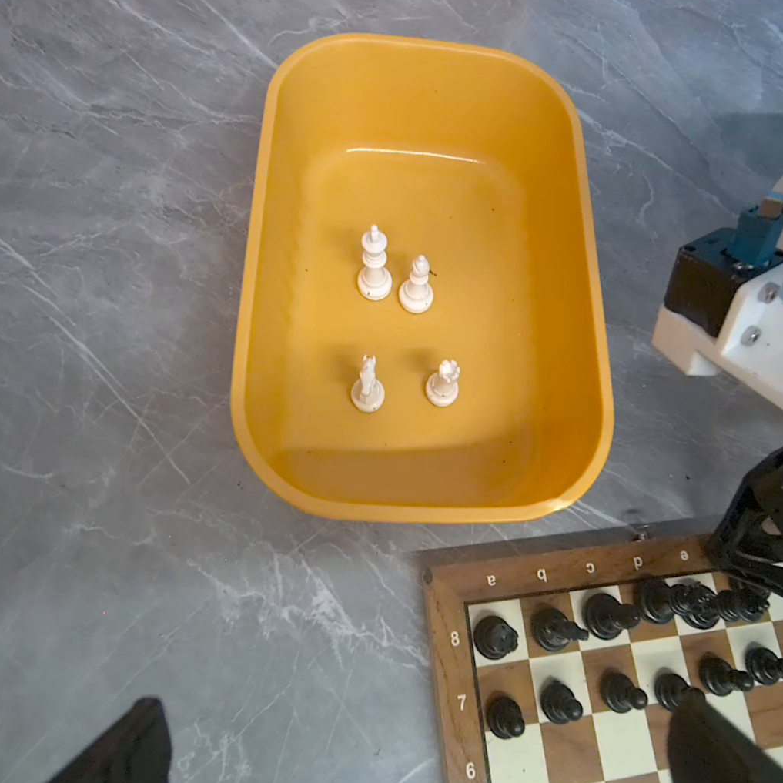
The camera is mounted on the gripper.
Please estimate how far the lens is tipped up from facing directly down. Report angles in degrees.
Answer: 23
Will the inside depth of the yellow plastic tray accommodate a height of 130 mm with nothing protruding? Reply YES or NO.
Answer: NO
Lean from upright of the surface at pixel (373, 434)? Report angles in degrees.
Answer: 90
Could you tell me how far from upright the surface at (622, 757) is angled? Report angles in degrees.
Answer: 89
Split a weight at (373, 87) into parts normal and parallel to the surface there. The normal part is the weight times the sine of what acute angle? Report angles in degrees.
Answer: 9
